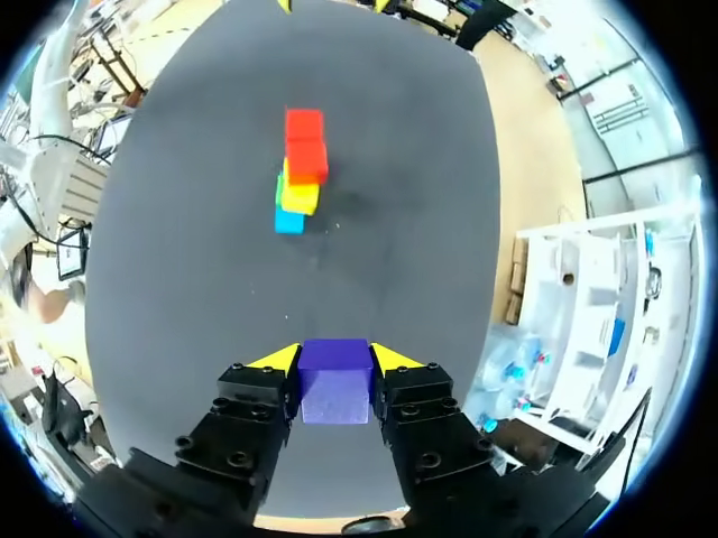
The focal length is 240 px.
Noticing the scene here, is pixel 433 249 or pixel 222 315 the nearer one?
pixel 222 315

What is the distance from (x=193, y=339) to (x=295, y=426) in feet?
0.608

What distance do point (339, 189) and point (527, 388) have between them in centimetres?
137.9

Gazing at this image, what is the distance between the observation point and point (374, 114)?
0.310 metres

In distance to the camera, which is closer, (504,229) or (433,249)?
(433,249)

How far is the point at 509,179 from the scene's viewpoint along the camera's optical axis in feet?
4.137

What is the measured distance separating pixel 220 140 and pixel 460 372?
0.510 metres

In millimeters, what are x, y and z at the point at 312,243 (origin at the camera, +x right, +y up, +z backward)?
(-38, 21, -287)

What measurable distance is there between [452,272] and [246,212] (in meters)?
0.297

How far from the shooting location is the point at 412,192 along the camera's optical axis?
317mm

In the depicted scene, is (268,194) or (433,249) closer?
(268,194)

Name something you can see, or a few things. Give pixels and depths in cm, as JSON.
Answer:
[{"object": "purple cube", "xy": [333, 387], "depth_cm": 7.5}]

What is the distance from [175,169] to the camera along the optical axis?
0.249 metres

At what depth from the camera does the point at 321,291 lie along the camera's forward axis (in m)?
0.287

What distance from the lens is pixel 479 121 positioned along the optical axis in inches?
13.99

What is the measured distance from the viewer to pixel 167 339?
24.2cm

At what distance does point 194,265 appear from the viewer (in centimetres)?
25.5

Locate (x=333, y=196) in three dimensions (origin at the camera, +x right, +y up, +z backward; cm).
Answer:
(-1.3, 8.2, -29.4)
